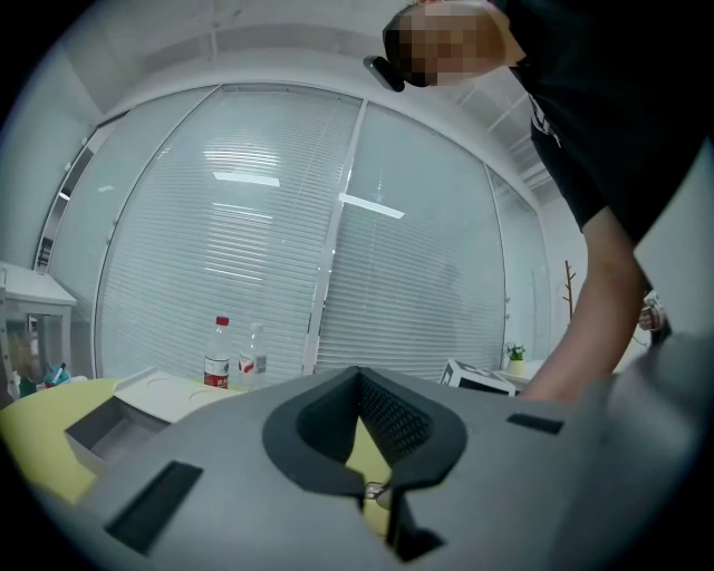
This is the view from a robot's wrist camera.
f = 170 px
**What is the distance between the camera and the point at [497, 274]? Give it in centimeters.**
Roughly 91.5 centimeters

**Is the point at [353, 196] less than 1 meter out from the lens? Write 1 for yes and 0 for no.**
1

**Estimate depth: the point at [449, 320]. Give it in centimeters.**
Roughly 74.9 centimeters

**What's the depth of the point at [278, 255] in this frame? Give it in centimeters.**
Roughly 57.4 centimeters

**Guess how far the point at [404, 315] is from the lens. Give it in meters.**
Roughly 0.684 meters

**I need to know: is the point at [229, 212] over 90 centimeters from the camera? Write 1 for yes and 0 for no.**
0

